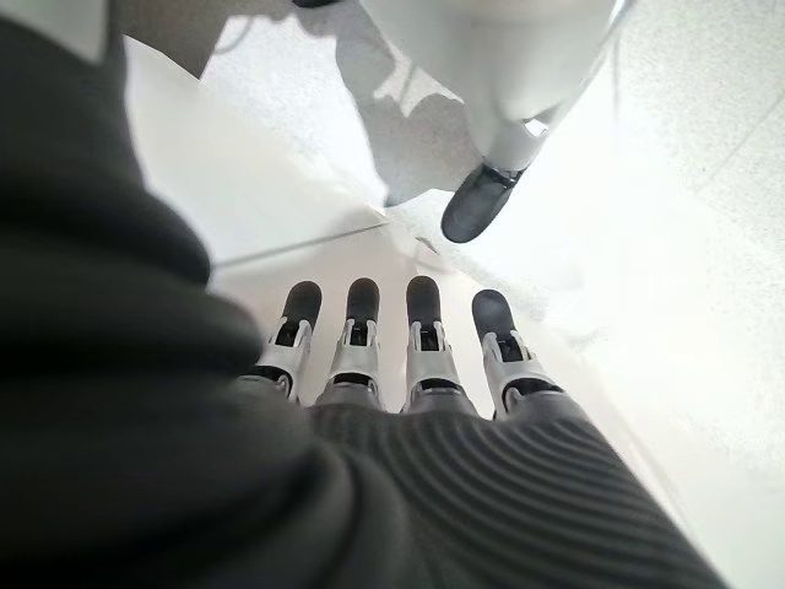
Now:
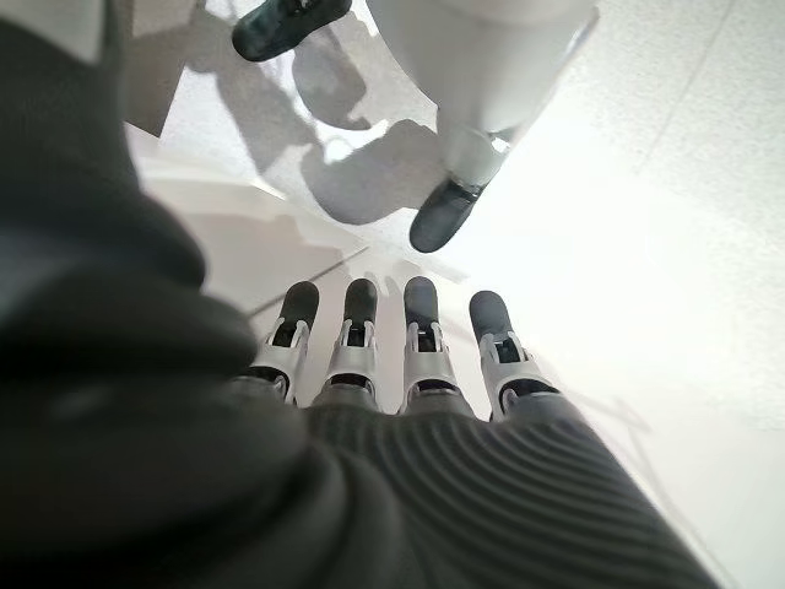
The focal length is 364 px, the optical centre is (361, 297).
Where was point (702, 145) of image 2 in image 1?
[775, 174]
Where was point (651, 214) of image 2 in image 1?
[703, 240]
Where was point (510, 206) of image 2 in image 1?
[548, 206]
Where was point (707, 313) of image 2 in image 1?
[739, 358]
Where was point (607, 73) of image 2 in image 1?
[686, 74]
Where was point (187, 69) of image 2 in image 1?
[236, 11]
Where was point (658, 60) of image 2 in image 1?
[744, 71]
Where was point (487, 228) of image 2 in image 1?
[518, 226]
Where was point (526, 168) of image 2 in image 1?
[574, 167]
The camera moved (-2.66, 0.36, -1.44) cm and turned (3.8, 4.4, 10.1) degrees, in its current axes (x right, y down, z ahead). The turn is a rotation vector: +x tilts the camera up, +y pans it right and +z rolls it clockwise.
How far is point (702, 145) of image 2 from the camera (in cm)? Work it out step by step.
Same point in image 1: (775, 174)
Lens distortion: too large to triangulate
Depth ≈ 49.1 cm
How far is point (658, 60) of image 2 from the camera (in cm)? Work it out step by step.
Same point in image 1: (744, 71)
Lens distortion: too large to triangulate
Depth ≈ 48.2 cm
